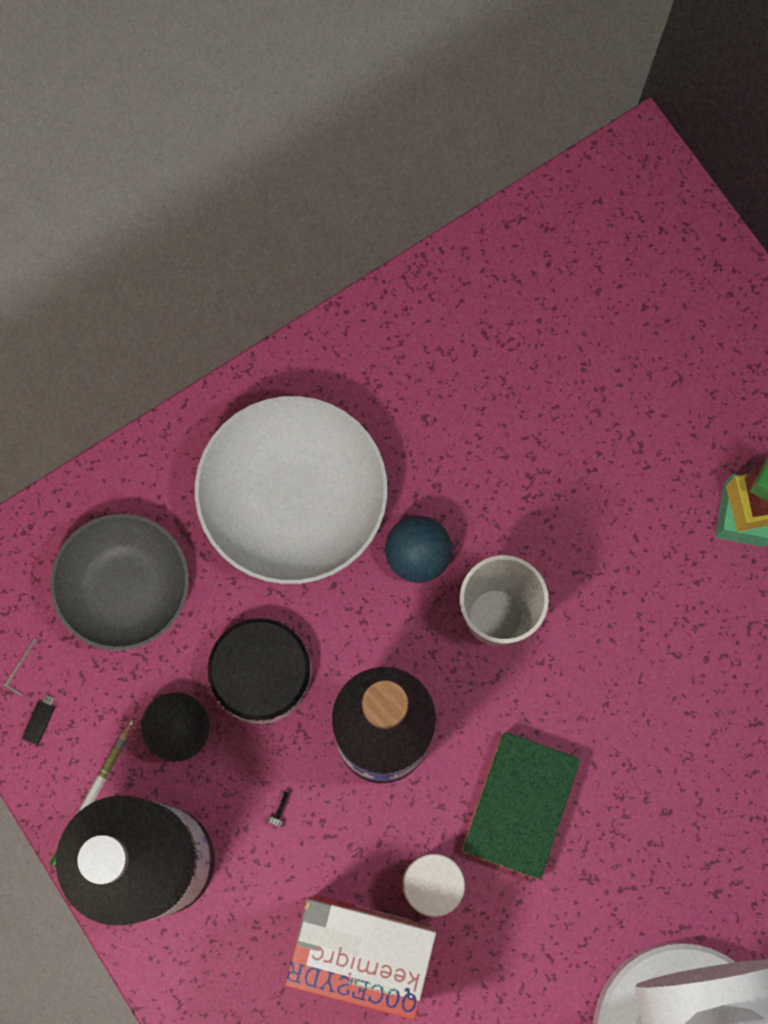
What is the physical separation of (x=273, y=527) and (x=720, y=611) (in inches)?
15.27

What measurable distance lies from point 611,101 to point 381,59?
0.32 metres

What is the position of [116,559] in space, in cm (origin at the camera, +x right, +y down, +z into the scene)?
(-22.8, 4.1, 141.8)

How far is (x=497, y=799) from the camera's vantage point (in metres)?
1.35

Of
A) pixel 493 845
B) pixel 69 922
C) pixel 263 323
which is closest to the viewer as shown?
pixel 493 845

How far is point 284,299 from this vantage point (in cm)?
223.0

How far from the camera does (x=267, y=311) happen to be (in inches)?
87.67

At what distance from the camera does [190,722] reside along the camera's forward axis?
134.1 cm

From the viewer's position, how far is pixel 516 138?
89.79 inches

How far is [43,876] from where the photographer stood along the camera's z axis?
2.07 m

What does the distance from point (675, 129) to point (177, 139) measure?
3.146 feet

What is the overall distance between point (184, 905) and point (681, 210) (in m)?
0.74

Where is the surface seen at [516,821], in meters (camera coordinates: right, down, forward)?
(0.108, 0.252, 1.352)

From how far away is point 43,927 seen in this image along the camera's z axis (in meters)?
2.06

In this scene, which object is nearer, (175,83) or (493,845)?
(493,845)

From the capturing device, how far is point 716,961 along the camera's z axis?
52.07 inches

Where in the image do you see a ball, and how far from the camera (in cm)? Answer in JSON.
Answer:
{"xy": [418, 549], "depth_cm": 136.8}

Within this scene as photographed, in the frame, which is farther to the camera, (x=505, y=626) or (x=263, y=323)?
(x=263, y=323)

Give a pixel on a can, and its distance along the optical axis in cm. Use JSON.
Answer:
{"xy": [259, 670], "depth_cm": 136.8}
